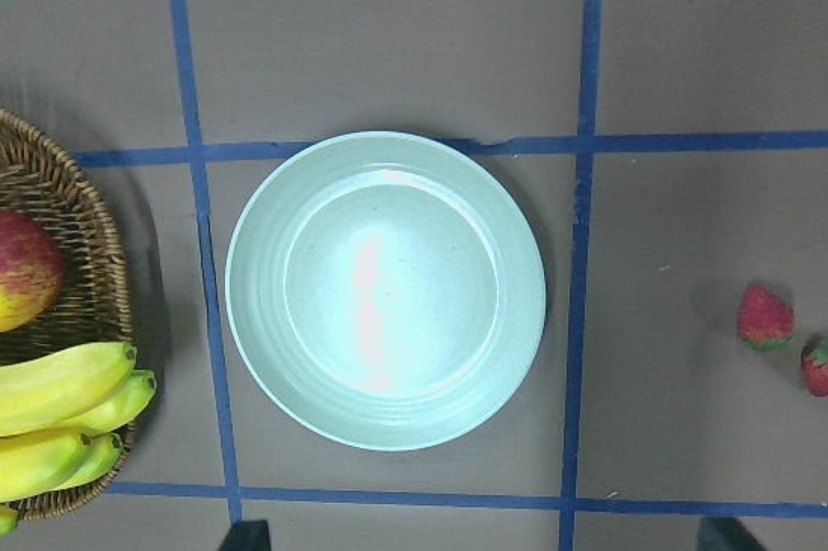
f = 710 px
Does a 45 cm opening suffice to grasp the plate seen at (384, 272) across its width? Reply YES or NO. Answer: YES
